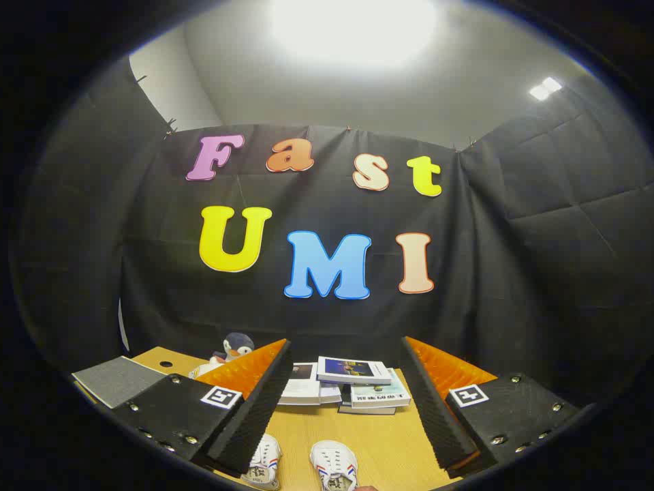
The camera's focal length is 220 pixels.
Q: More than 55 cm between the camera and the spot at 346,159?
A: yes
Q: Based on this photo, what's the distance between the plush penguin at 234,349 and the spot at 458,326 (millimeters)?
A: 871 mm
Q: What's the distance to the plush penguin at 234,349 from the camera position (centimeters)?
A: 59.9 cm
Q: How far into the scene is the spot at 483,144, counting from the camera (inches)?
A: 33.2 in
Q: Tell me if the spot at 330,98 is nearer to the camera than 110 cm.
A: no
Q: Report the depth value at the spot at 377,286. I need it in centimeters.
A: 93.0 cm
